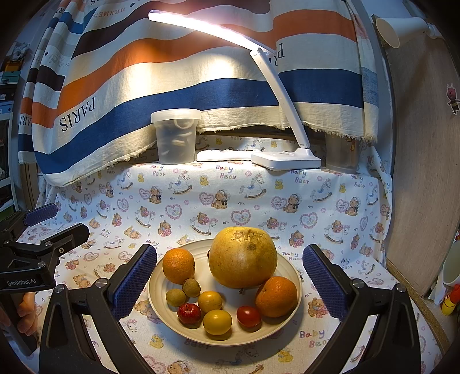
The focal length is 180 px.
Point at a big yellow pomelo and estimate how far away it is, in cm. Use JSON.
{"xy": [243, 257], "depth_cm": 17.6}
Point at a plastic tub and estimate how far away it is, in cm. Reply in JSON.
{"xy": [174, 125], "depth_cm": 29.9}
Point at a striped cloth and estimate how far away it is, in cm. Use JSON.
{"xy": [107, 66], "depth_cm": 23.4}
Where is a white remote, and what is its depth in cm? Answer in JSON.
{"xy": [208, 155], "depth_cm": 34.9}
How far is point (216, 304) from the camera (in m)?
0.162
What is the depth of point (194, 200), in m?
0.323
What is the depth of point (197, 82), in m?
0.322
